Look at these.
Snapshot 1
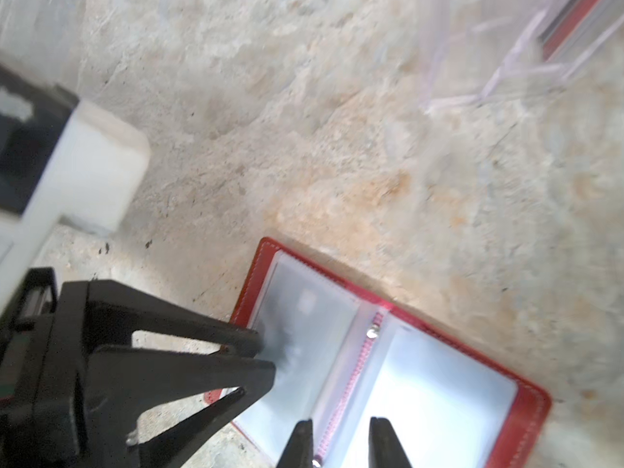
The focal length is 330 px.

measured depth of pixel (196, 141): 24.5 cm.
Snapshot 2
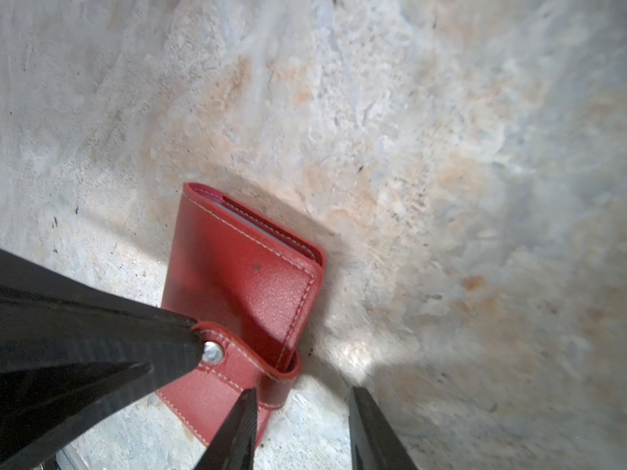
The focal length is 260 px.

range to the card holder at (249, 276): 9.8 cm.
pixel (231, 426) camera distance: 7.1 cm.
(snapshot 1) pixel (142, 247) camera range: 25.8 cm.
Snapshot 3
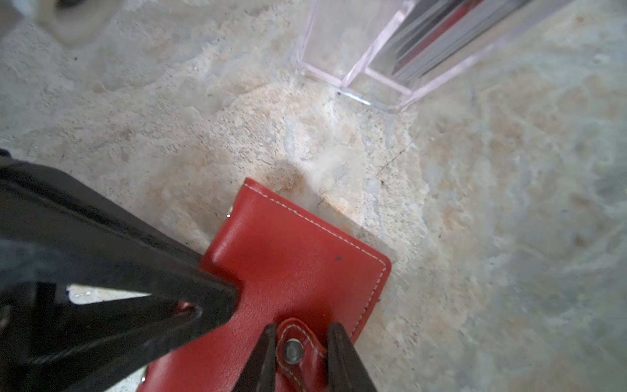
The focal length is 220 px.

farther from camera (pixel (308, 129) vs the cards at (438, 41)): Pixel (308, 129).
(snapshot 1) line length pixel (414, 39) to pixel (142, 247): 22.5 cm.
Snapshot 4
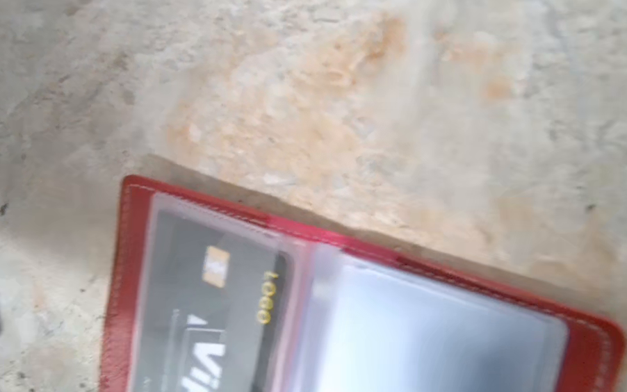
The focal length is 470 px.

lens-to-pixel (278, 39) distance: 15.4 cm.
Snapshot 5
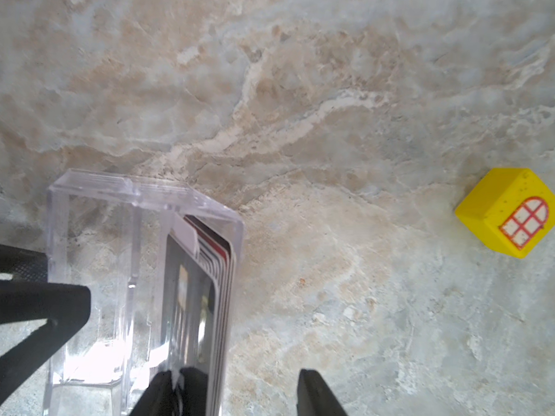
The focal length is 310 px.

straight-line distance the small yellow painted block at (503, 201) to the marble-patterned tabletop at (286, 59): 11.7 cm.
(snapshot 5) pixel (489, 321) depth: 18.9 cm.
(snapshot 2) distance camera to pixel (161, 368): 8.2 cm.
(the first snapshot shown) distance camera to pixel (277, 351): 18.9 cm.
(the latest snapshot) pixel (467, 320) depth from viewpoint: 18.7 cm.
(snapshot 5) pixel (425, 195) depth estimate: 17.3 cm.
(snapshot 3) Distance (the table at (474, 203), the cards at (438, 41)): 7.2 cm.
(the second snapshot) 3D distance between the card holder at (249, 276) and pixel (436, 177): 7.1 cm.
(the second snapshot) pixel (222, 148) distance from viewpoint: 12.7 cm.
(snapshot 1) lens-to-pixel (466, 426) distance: 13.9 cm.
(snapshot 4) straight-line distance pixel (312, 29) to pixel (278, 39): 1.2 cm.
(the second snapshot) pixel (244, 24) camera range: 11.7 cm.
